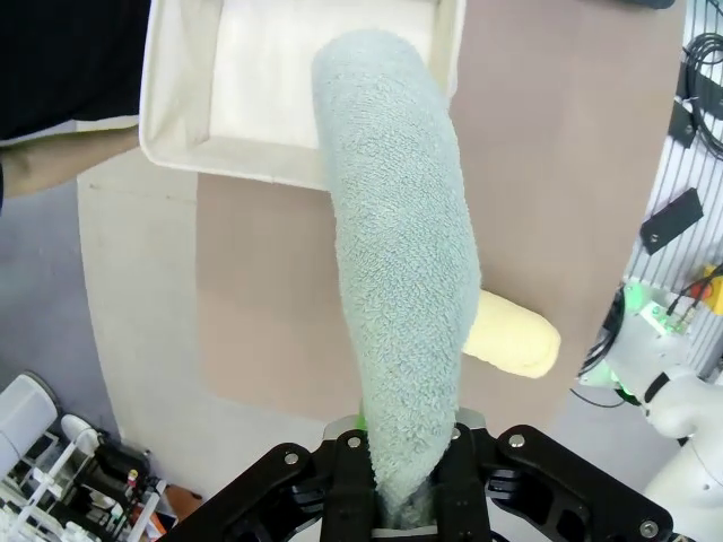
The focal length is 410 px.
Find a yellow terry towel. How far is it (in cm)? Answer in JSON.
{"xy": [511, 338], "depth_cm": 47.8}
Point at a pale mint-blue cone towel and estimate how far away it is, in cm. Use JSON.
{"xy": [402, 328], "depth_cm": 10.7}
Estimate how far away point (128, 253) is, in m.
1.560
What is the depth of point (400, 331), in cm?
10.7
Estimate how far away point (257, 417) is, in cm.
186.3
